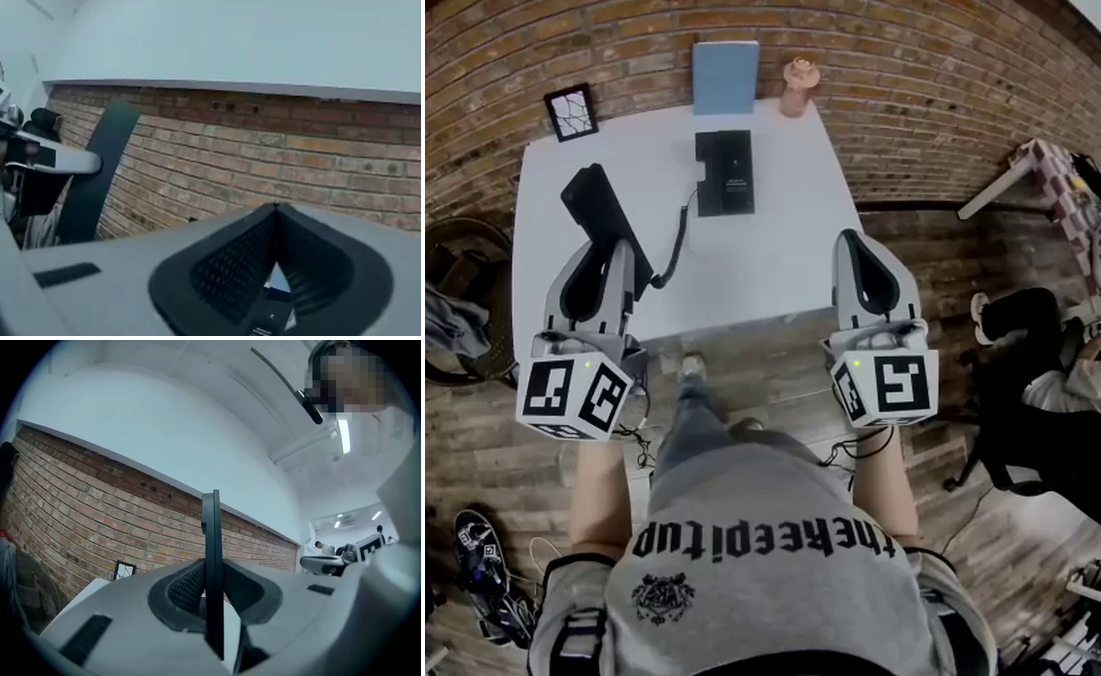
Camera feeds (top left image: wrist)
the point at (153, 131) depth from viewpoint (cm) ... 106.3
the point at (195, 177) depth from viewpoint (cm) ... 89.1
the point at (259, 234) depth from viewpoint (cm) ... 9.9
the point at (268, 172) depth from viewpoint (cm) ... 72.8
